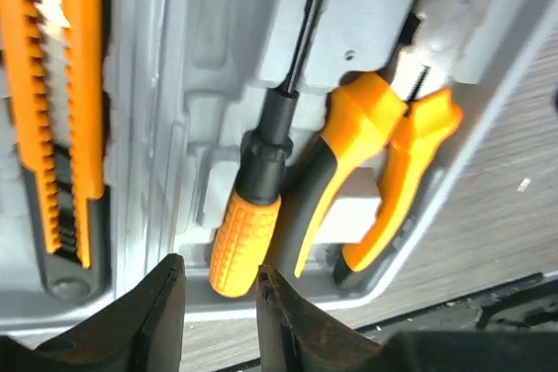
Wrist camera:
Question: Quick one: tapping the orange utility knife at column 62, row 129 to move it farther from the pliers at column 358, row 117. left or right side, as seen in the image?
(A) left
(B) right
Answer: B

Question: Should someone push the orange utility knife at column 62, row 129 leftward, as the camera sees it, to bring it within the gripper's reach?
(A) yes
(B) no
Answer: B

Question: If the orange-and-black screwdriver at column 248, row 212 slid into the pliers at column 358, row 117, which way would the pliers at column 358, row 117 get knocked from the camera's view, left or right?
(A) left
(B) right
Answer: B

